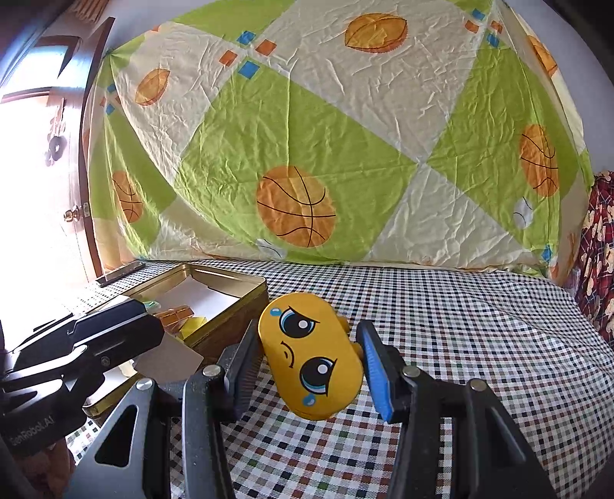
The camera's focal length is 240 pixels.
Operator: Taking depth into account, what's the distance between the point at (307, 313) and the point at (244, 119)? Measure in cm. Roughly is fine.
Robot: approx. 44 centimetres
Operator: Along the viewing direction, how far away is the point at (307, 313)? Measure in cm. Roughly is fine.
Robot: approx. 11 centimetres
Operator: How far into the scene is the point at (244, 119), counting from the camera? Measure in cm. Roughly is fine.
Robot: approx. 39 centimetres
Operator: How far off is the point at (227, 242) from whoever took this picture? Measure in cm. Roughly is fine.
Robot: approx. 53 centimetres
Operator: Which is the far one, the point at (177, 189) or the point at (286, 350)?
Robot: the point at (177, 189)
Operator: Is the distance from the camera to the point at (387, 259) greater than the distance to the point at (175, 316)? (Y/N)
Robot: Y
Operator: How much distance lies between the point at (387, 259) and the point at (177, 189), point to point? Measure in cm. Roughly is fine.
Robot: approx. 51 centimetres
